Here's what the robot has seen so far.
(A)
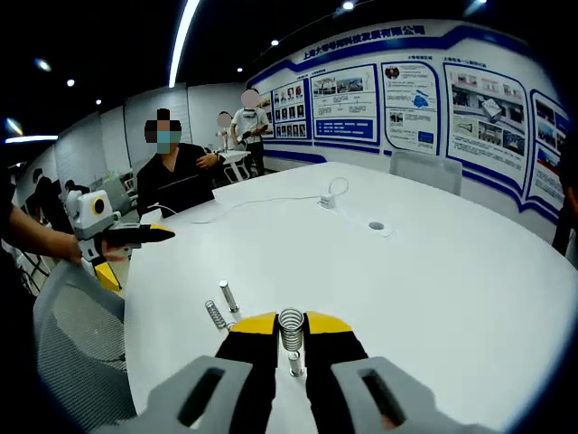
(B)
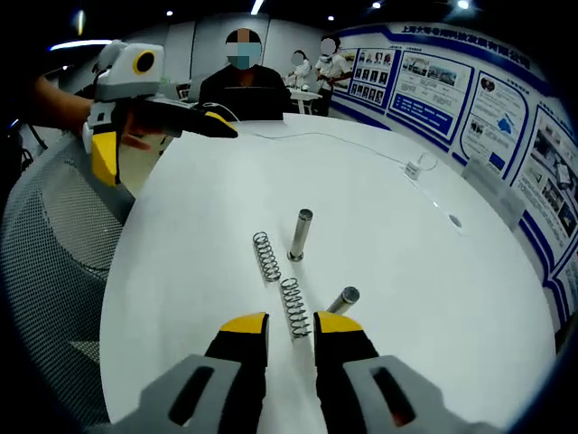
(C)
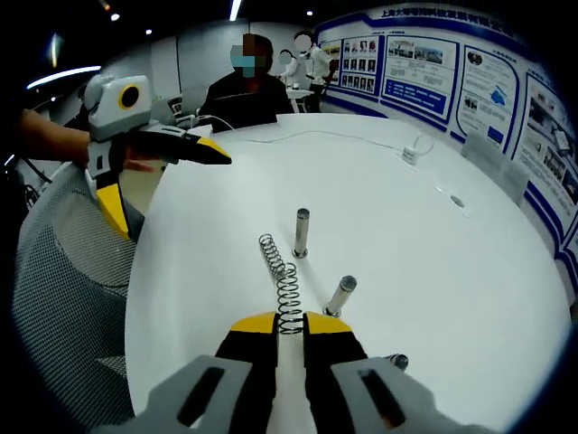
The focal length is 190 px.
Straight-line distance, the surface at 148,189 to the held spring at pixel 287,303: 226 cm.
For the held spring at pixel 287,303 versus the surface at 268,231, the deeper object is the surface at 268,231.
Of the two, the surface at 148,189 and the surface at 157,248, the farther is the surface at 148,189.
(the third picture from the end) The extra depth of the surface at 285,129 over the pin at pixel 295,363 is 318 cm.
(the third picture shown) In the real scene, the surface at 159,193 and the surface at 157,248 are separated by 14 cm, point to point.
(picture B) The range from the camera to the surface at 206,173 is 29 cm.
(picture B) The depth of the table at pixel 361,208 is 28 cm.
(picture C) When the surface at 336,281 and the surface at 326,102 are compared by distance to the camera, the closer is the surface at 336,281.
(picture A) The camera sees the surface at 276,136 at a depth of 366 cm.
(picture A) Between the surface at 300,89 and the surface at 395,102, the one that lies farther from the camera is the surface at 300,89.
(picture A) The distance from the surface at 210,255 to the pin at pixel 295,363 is 31 cm.
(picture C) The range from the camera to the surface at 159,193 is 29 cm.
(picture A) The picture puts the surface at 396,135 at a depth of 174 cm.
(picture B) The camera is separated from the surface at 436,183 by 45 cm.
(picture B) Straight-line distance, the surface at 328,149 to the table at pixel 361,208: 23 cm.
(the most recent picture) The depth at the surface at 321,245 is 22 cm.
